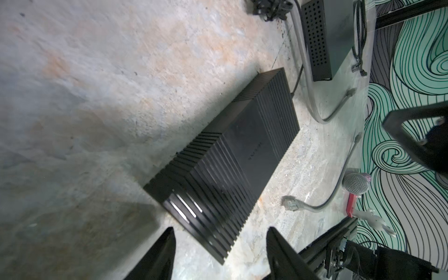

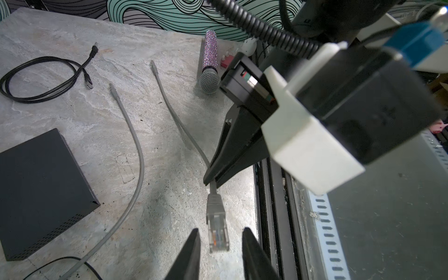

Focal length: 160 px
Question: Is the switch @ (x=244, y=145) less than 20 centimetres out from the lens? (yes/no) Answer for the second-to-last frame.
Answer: yes

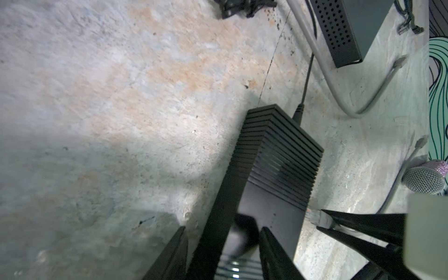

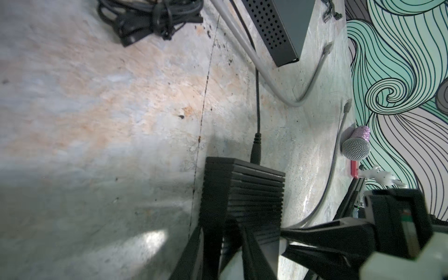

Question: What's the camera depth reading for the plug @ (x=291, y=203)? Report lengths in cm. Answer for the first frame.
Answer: 20.4 centimetres

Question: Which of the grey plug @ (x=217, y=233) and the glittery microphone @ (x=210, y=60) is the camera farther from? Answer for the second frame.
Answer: the glittery microphone

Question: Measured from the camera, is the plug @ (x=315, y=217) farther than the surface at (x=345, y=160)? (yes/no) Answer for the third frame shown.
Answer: no

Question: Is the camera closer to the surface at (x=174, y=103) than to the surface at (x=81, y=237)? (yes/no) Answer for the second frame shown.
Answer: no

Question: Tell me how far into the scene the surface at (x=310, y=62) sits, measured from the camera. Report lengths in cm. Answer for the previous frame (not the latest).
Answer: 16.5 centimetres

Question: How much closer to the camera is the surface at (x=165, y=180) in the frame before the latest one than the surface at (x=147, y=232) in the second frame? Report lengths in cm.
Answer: 15.0 centimetres

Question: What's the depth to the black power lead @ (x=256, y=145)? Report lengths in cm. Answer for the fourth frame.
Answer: 12.4 centimetres

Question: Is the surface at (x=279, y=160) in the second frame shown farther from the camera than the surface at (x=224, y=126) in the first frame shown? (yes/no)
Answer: no

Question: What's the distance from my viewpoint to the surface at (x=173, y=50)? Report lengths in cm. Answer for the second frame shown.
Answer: 47.2 centimetres

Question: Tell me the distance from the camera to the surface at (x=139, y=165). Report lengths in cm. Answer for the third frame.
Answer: 8.7 centimetres

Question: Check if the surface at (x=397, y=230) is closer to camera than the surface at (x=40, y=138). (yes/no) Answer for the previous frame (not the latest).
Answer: no

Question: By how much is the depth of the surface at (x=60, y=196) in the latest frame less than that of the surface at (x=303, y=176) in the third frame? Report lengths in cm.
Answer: 5.2 centimetres

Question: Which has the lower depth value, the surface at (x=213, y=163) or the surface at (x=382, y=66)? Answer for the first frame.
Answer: the surface at (x=213, y=163)

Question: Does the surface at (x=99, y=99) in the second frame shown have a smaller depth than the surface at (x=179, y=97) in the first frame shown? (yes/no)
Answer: no

